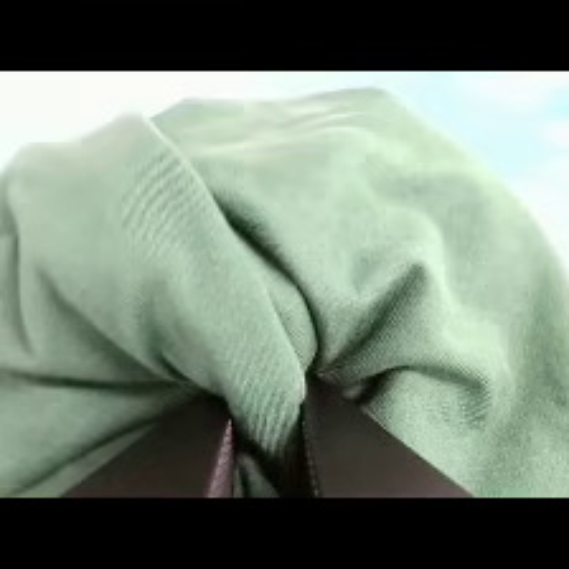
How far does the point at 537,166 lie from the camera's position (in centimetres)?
51.3

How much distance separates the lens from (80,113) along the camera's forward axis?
1.607 ft

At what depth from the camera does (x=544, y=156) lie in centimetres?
51.9

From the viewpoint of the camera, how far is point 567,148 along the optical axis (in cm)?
52.7

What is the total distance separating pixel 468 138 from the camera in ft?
1.68

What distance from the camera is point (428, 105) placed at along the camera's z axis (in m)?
0.52

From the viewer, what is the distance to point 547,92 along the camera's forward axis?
550mm

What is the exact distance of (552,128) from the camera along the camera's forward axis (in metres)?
0.53

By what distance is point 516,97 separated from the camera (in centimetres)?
54.0
